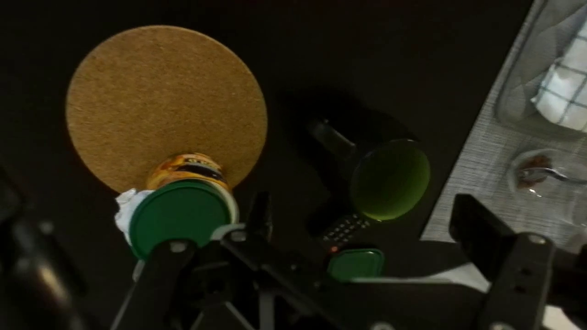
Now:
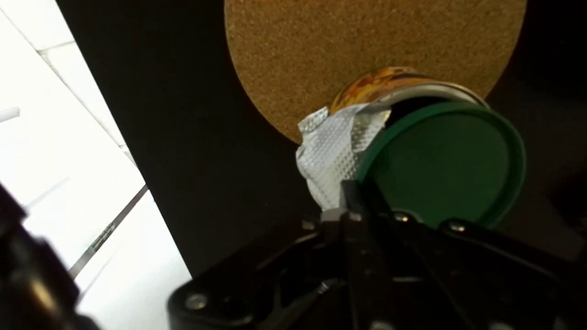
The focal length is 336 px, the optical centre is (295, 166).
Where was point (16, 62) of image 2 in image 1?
out of view
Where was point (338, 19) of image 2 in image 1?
[150, 123]
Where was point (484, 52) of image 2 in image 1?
[245, 146]
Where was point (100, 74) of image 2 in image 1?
out of view
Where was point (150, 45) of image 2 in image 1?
[4, 130]
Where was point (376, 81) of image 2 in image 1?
[169, 168]
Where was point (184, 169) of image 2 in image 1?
[33, 214]
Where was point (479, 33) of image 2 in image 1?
[241, 135]
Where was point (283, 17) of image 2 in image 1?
[111, 120]
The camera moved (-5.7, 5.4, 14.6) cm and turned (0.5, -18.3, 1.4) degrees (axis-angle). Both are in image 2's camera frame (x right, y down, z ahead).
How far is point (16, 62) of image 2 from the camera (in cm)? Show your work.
Same point in image 1: out of view, so can't triangulate
Estimated depth ≈ 84.4 cm
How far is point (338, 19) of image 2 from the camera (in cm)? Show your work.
Same point in image 1: (150, 123)
Lens distortion: small
Without the rotation = (150, 123) rotated by (-0.5, 18.3, -1.4) degrees = (265, 131)
Parallax in y = 131 - 19 = 112 px
Pixels from centre = 131 - 166 = -35 px
Depth = (focal length × move down - pixels from centre × move ahead) / parallax = (336 × 5.4 - (-35) × 14.6) / 112 = (1814.4 - (-511)) / 112 = 2325.4 / 112 = 20.8 cm
